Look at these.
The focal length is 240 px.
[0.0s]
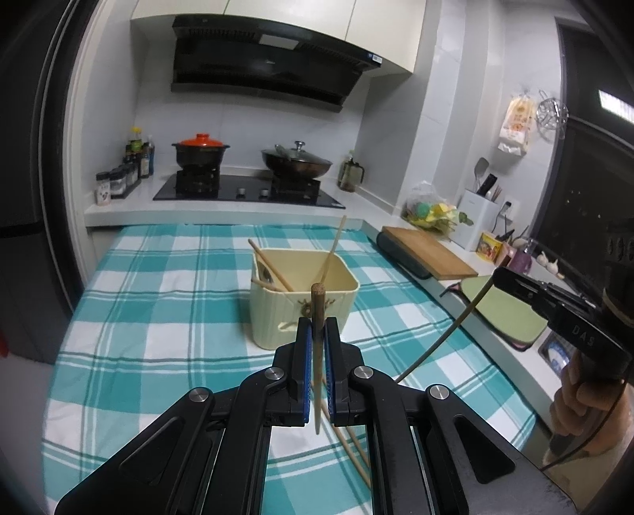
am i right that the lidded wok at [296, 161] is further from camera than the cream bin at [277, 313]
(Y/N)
Y
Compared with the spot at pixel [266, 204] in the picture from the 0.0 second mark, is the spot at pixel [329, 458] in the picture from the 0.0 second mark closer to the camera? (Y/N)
Y
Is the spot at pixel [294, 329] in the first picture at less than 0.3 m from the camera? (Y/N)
N
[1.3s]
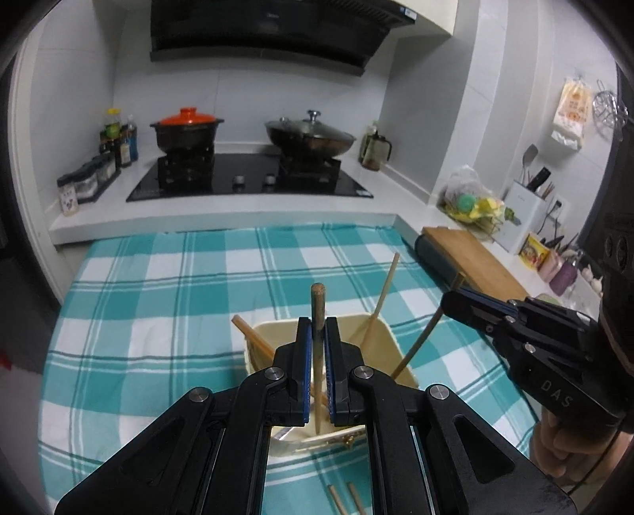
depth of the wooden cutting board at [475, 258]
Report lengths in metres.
0.538 m
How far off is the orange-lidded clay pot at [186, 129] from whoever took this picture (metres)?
0.552 m
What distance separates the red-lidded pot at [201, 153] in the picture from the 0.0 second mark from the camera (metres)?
0.782 m
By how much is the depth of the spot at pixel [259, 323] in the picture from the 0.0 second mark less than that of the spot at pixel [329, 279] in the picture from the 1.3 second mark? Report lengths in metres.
0.135 m
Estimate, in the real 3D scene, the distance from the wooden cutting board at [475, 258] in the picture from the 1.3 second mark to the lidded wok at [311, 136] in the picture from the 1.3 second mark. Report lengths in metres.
0.563 m
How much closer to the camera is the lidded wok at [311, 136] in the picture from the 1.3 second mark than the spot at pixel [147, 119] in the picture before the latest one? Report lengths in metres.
0.194 m
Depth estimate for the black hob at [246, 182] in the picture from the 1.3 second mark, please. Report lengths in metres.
0.665 m
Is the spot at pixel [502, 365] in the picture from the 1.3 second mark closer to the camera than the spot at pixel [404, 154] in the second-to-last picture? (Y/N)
Y
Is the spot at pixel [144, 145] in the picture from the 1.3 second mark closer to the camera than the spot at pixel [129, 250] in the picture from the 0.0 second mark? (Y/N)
N
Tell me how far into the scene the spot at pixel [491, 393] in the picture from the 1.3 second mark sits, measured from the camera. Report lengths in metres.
0.317 m
